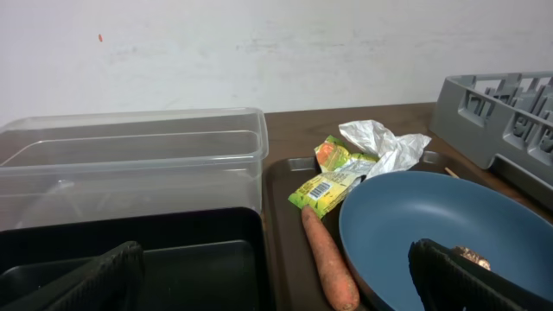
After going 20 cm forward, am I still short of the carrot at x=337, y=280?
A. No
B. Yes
A

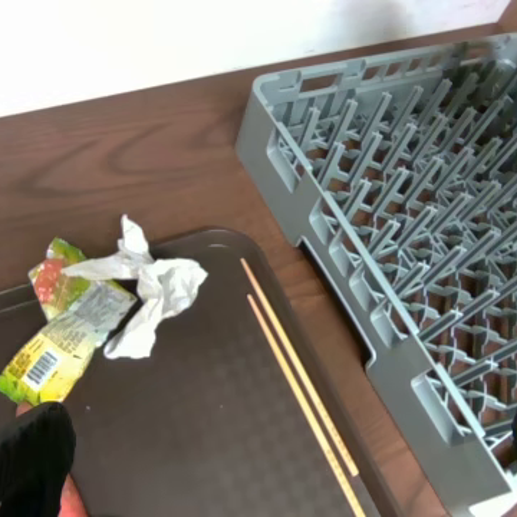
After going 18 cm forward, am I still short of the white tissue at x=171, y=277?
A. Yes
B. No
A

